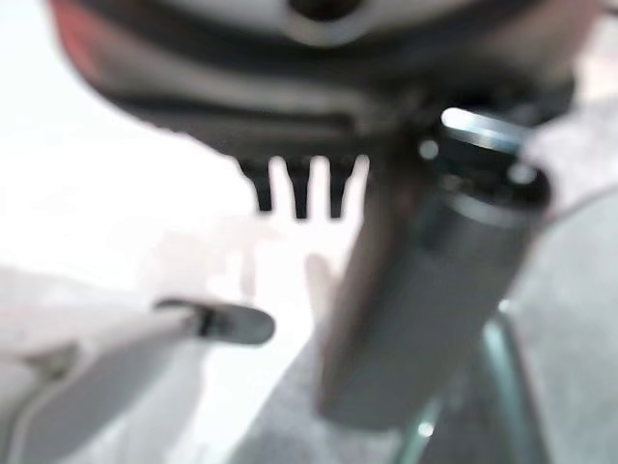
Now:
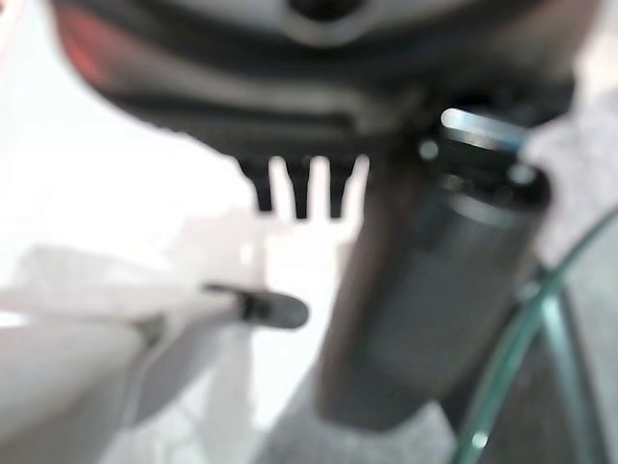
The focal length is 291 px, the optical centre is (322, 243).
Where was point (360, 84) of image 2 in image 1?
on the gripper
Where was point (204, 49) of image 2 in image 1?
on the gripper
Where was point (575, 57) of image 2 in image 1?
on the gripper
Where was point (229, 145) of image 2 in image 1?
on the gripper
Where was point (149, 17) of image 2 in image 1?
on the gripper
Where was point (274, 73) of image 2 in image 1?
on the gripper
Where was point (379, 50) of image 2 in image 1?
on the gripper
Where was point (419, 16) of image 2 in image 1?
on the gripper
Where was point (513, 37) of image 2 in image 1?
on the gripper
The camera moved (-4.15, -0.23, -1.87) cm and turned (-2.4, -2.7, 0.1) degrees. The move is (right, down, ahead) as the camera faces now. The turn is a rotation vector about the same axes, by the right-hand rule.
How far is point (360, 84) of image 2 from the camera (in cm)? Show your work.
Same point in image 1: it moves with the camera, so can't triangulate
Depth ≈ 4.5 cm
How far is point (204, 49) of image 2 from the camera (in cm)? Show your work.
Same point in image 1: it moves with the camera, so can't triangulate
Depth ≈ 4.1 cm
